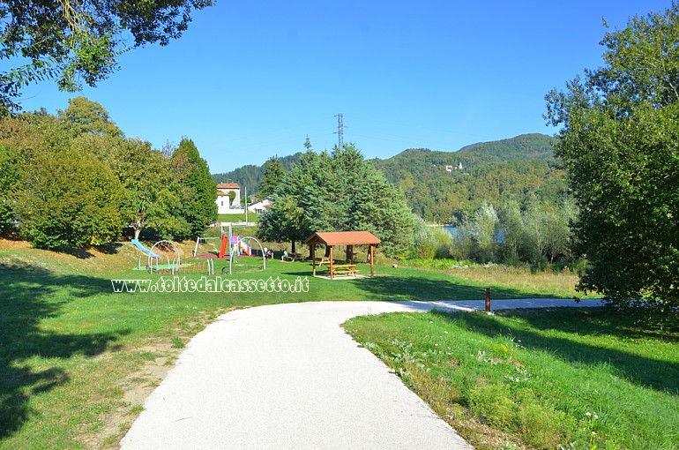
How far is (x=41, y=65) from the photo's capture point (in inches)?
259

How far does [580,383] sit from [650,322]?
8752 mm

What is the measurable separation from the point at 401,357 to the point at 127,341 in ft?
17.2

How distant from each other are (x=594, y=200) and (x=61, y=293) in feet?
54.2

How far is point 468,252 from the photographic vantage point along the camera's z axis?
4322cm

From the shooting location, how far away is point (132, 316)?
1171cm

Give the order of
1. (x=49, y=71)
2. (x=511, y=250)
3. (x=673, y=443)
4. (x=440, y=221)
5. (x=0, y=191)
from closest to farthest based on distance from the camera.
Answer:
(x=673, y=443) → (x=49, y=71) → (x=0, y=191) → (x=511, y=250) → (x=440, y=221)

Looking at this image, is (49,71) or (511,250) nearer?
(49,71)

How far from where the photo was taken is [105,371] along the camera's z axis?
695 cm

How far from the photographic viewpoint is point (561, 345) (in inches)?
435

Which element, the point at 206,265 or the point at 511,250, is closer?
the point at 206,265

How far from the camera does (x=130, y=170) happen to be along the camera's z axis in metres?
39.7

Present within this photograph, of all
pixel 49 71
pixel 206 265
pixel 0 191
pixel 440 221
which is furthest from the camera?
pixel 440 221

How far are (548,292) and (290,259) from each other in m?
24.7

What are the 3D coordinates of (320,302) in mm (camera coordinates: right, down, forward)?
(-681, 2772, 17125)

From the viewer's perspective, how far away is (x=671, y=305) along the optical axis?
12.4 meters

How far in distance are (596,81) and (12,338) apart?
1875cm

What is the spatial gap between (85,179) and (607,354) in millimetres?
28968

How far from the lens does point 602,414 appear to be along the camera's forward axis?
5254 mm

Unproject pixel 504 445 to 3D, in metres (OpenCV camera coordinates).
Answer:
(1.55, 2.06, 4.46)

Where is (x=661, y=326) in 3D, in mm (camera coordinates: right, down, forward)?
(8700, 2726, 12867)

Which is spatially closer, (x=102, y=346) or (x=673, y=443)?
(x=673, y=443)

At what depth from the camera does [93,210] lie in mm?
28547
